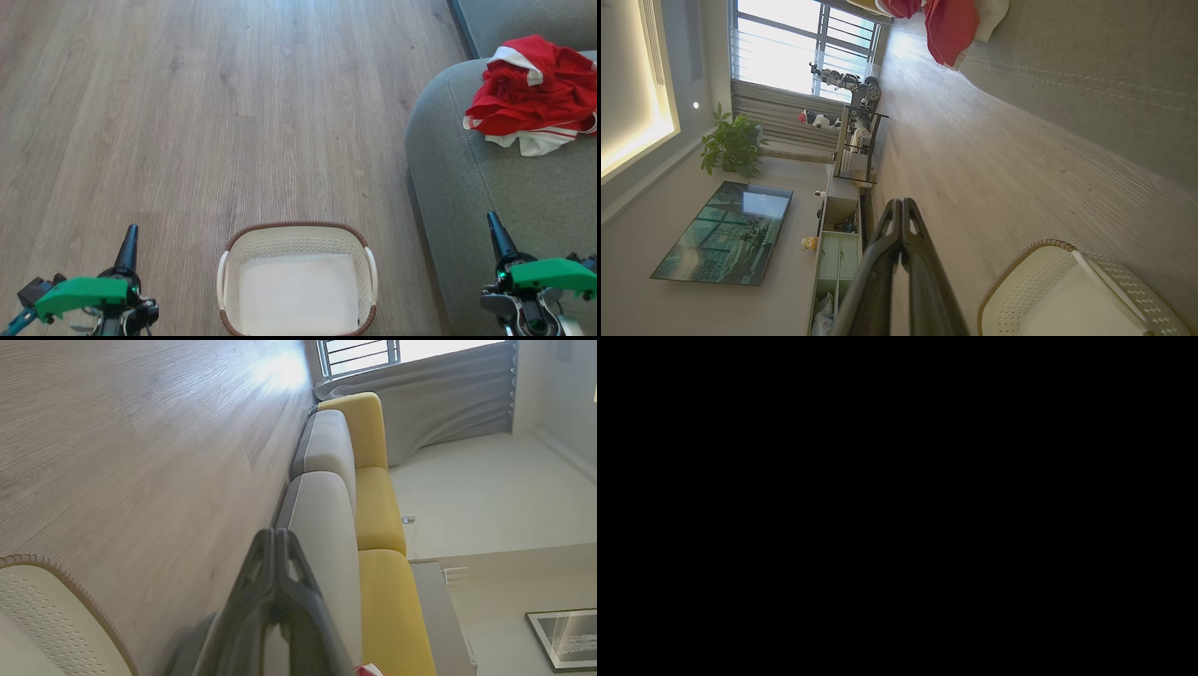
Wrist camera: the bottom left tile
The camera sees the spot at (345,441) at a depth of 247.3 centimeters.
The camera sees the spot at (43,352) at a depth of 52.9 centimeters.
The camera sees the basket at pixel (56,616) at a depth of 39.5 centimeters.
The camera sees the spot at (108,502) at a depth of 63.8 centimeters.
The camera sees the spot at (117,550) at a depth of 64.5 centimeters.
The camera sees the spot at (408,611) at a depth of 172.9 centimeters.
